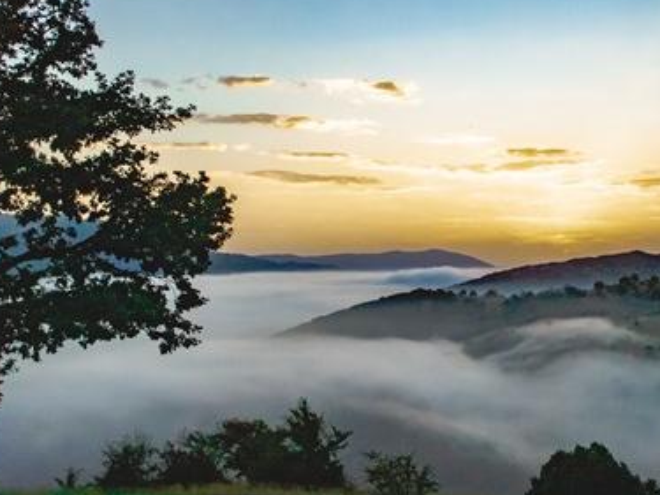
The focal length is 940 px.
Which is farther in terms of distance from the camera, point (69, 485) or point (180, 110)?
point (69, 485)

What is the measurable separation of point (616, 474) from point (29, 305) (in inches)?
818

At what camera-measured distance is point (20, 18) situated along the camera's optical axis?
2472 centimetres

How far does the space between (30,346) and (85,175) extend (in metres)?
4.39

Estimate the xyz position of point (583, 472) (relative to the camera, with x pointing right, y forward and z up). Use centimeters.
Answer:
(896, 3261, -798)

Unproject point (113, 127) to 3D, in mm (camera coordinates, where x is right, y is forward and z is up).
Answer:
(-5431, 24406, 3009)

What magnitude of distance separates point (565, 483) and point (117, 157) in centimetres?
1929

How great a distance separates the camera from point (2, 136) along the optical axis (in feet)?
74.7

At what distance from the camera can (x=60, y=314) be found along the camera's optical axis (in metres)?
21.6

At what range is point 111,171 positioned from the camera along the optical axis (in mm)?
24441

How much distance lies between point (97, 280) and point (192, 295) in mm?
2431

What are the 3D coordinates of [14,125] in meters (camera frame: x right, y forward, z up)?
(-7.23, 22.49, 2.79)

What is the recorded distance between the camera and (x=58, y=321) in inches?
842

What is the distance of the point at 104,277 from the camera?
919 inches

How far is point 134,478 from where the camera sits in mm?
32202

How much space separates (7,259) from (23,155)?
3422mm

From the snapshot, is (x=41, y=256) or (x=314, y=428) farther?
(x=314, y=428)

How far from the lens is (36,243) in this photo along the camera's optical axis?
24.3 metres

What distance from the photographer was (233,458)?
35522 mm

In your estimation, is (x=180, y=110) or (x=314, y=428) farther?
(x=314, y=428)

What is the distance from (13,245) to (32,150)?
2.94m
